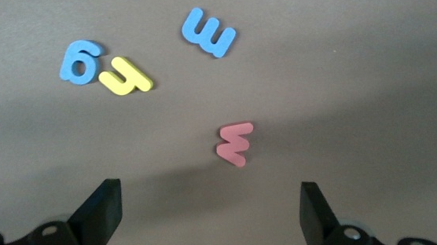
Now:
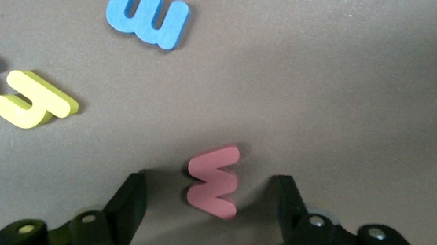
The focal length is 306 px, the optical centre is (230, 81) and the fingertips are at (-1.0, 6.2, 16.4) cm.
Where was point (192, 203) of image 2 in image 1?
[219, 154]
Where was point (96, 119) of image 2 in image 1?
[164, 94]
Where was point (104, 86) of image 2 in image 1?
[172, 74]
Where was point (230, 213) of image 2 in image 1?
[242, 163]
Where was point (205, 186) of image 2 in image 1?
[228, 145]
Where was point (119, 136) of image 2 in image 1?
[177, 105]
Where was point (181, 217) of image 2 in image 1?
[210, 161]
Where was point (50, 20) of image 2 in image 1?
[142, 25]
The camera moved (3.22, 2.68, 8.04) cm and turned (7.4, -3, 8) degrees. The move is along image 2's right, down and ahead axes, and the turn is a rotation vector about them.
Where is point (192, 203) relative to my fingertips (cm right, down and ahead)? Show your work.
Match in image 1: (219, 154)
Lens distortion: small
Without the rotation = (219, 154) rotated by (-7.4, 3, -8) degrees = (248, 197)
Disparity in x = 248 − 192 = 56 px
Pixels from centre = 248 − 230 = 18 px
Depth = (focal length × move right − pixels from centre × move ahead) / disparity = (306 × 3.22 − 18 × 8.04) / 56 = (985.32 − 144.72) / 56 = 840.6 / 56 = 15.0 cm
Right of the camera = (x − centre x) × depth / focal length = (192 − 230) × 15.0 / 306 = -1.9 cm
Down from the camera = (y − centre y) × depth / focal length = (203 − 81) × 15.0 / 306 = 6.0 cm
Offset = (right, down, depth) − fingertips = (-1.9, 6.0, 15.0) − (-1.0, 6.2, 16.4) = (-0.9, -0.2, -1.4) cm
Between the fingers? yes
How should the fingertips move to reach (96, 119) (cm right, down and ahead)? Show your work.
Match in image 1: (164, 94)
Lens distortion: small
Without the rotation = (164, 94) rotated by (-7.4, 3, -8) degrees = (185, 142)
Disparity in x = 185 − 96 = 89 px
Pixels from centre = 185 − 230 = -45 px
Depth = (focal length × move right − pixels from centre × move ahead) / disparity = (306 × 3.22 − (-45) × 8.04) / 89 = (985.32 − (-361.8)) / 89 = 1347.12 / 89 = 15.1 cm
Right of the camera = (x − centre x) × depth / focal length = (96 − 230) × 15.1 / 306 = -6.6 cm
Down from the camera = (y − centre y) × depth / focal length = (119 − 81) × 15.1 / 306 = 1.9 cm
Offset = (right, down, depth) − fingertips = (-6.6, 1.9, 15.1) − (-1.0, 6.2, 16.4) = (-5.6, -4.3, -1.3) cm
Between the fingers? no
